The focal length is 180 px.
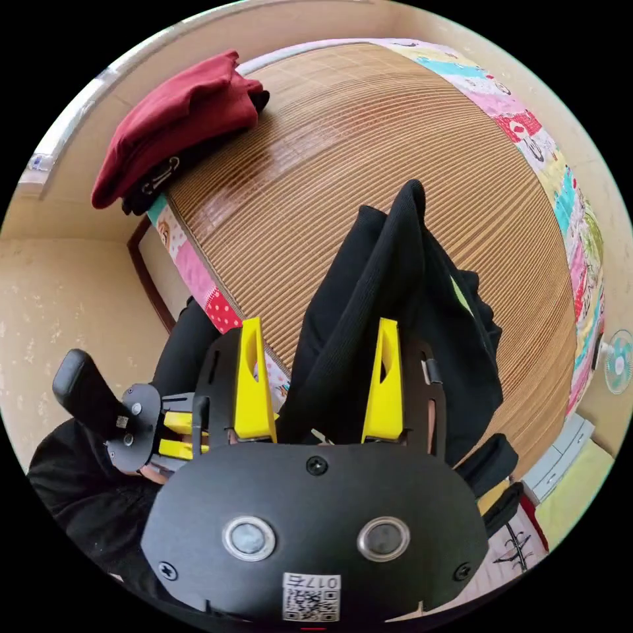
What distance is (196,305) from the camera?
0.350 m

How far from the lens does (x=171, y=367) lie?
313 millimetres
